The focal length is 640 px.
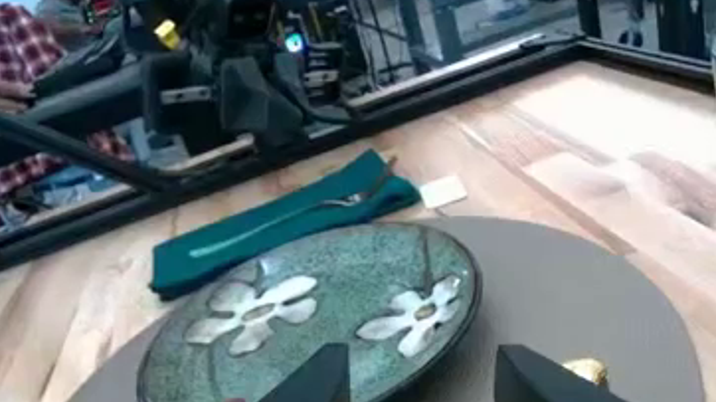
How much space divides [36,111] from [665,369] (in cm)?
98.1

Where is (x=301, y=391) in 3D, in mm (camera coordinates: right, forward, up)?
(-7, 83, -25)

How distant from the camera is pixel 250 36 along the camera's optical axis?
1.870 feet

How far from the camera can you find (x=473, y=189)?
534mm

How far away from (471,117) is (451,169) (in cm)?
13.1

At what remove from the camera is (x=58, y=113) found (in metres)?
1.00

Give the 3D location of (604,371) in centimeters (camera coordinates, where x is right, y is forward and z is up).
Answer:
(11.3, 28.6, -7.8)

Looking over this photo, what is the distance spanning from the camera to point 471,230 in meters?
0.47

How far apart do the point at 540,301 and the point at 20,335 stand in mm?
431

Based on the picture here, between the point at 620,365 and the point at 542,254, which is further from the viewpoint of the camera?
the point at 542,254

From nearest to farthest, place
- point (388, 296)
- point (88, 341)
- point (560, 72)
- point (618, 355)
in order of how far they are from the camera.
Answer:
1. point (618, 355)
2. point (388, 296)
3. point (88, 341)
4. point (560, 72)

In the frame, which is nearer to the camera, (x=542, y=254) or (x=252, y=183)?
(x=542, y=254)

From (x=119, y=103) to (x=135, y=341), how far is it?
640 millimetres

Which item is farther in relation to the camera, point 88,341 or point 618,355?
point 88,341

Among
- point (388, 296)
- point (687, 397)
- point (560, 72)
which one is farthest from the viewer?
point (560, 72)

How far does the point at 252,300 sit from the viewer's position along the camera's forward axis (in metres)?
0.45

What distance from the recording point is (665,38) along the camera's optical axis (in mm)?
1249

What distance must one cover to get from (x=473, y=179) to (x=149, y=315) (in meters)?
0.29

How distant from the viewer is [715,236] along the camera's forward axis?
1.229 feet

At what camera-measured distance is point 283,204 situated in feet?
1.98

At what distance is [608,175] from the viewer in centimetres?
48.6

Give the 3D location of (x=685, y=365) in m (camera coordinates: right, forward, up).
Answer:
(0.153, 0.289, -0.076)

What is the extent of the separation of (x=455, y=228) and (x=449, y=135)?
0.21 m
